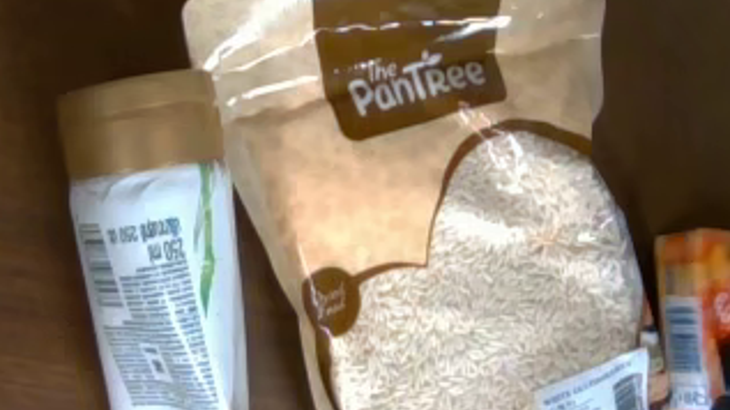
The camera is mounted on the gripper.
For point <728, 196> versus point <475, 358>, closer to the camera is point <475, 358>.
Between point <40, 118> and point <579, 346>, the one that lies farther from the camera is point <579, 346>.
A string stretched from point <542, 196> to point <728, 196> would measure 11.2 centimeters.
The estimated distance from point <40, 118> to point <450, 35> is 14.6 centimeters.
Depth-wise, of point <35, 238> and point <542, 196>, the nearer is point <35, 238>.
Point <450, 35> has a depth from the camera of 27.4 centimeters.
The distance from point <35, 238> to point <579, 346> is 20.0 centimeters.
